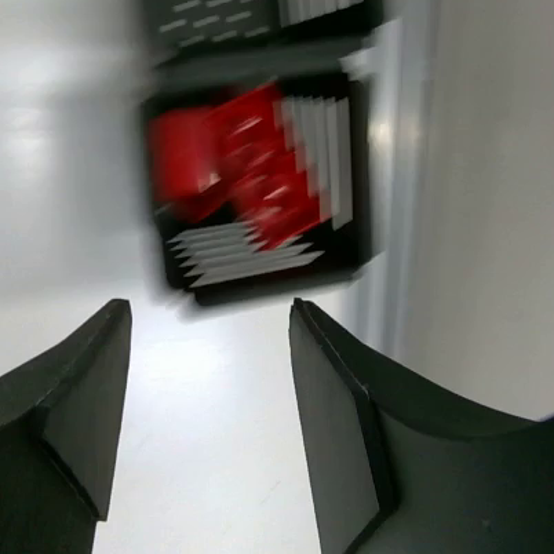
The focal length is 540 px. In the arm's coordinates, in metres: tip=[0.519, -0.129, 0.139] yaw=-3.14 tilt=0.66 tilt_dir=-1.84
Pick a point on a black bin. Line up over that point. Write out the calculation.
Black bin: pixel (244, 266)
Going straight down, the gripper lands at: (153, 208)
Gap right in the picture: about 0.028 m
Gap up in the picture: about -0.009 m
Picture right, in the arm's axes = (cos(yaw), sin(yaw)) = (cos(-3.14), sin(-3.14)) = (-1.000, -0.002)
Picture up, in the arm's axes = (-sin(yaw), cos(yaw)) = (0.002, -1.000)
Move = gap right * picture right + gap up * picture up = 0.028 * (-1.000, -0.002) + (-0.009) * (0.002, -1.000) = (-0.028, 0.009) m
New position = tip + move = (0.519, -0.129) + (-0.028, 0.009) = (0.491, -0.120) m
Distance to move = sqrt((-0.028)^2 + 0.009^2) = 0.029 m
Lined up before the move (within 0.02 m)? 0.029 >= 0.02, so no
